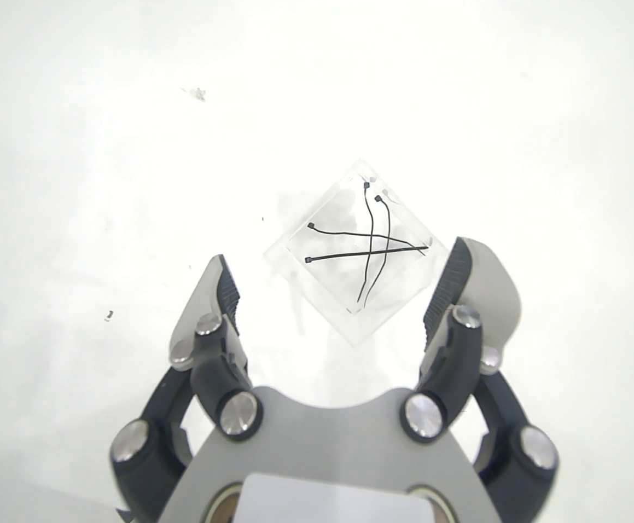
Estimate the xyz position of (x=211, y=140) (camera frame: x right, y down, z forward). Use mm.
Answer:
(-81, -95, 188)

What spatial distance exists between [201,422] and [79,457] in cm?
13.9

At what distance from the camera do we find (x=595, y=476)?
0.713 feet

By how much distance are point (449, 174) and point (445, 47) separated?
0.09 m

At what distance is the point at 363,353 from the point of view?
0.715 ft

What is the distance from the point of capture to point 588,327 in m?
0.19

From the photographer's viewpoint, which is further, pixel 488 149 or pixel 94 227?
pixel 94 227

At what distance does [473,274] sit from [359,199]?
120 mm

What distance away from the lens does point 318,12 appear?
6.13 inches

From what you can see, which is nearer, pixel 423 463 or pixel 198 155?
pixel 423 463

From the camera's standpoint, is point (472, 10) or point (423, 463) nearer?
point (423, 463)

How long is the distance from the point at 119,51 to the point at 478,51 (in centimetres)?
26.0

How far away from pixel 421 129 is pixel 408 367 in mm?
196

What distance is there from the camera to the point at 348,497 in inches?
1.89

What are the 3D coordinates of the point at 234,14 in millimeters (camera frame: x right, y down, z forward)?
(-58, -175, 163)

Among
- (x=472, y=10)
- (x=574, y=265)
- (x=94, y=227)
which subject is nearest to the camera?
(x=472, y=10)

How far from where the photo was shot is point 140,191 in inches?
8.12

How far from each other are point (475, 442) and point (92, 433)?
363 millimetres

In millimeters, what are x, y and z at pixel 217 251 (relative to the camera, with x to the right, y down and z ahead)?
(-82, -9, 211)

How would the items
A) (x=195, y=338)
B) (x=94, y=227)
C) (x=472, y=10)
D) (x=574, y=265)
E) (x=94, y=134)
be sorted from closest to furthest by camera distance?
(x=195, y=338)
(x=472, y=10)
(x=574, y=265)
(x=94, y=134)
(x=94, y=227)

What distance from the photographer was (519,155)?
0.530 ft

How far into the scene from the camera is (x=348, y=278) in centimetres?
20.2

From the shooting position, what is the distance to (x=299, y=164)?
18.4 centimetres
